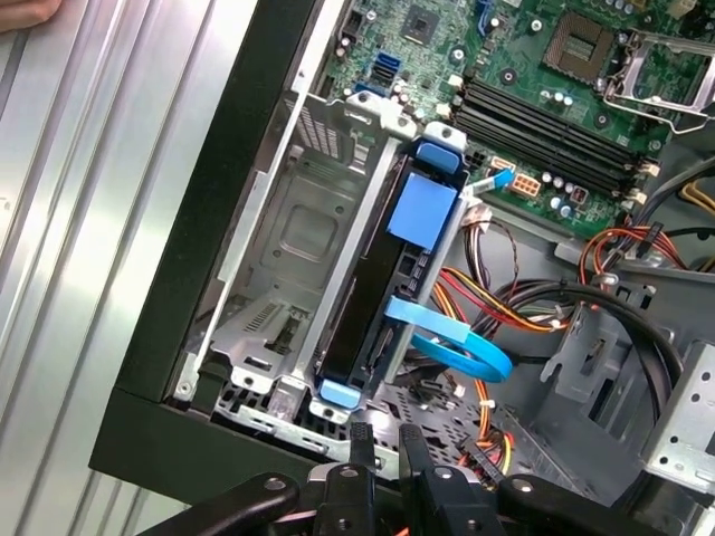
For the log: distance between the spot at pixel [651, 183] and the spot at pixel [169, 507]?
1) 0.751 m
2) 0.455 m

2

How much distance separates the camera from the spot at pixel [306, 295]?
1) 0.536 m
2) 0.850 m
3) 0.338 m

3

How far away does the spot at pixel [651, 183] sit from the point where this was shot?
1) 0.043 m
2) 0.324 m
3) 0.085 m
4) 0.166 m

2

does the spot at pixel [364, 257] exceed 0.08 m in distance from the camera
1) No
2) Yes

2

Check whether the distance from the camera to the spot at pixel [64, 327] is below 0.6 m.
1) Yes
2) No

1

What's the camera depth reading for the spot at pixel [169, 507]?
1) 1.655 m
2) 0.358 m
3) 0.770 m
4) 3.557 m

2

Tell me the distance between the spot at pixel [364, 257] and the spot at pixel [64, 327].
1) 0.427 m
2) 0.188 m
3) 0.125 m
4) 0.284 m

4

